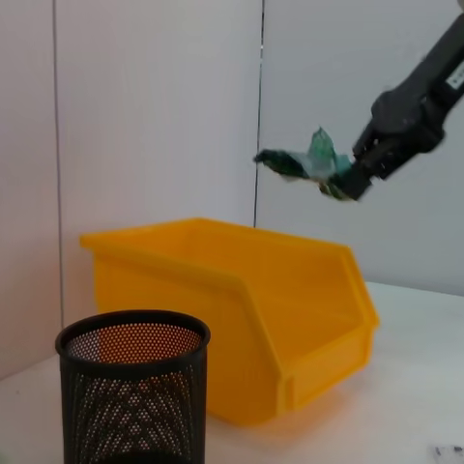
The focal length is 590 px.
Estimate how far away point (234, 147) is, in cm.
80.9
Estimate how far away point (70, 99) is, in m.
0.515
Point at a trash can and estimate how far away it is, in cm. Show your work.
Position in the image: (131, 364)
Opposite edges: (62, 387), (205, 387)
Apparent size = 205 - 62 = 143 px
Physical size ~ 7.4 cm
Depth = focal length * physical size / apparent size = 590 * 7.4 / 143 = 30.5 cm
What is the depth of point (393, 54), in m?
0.785
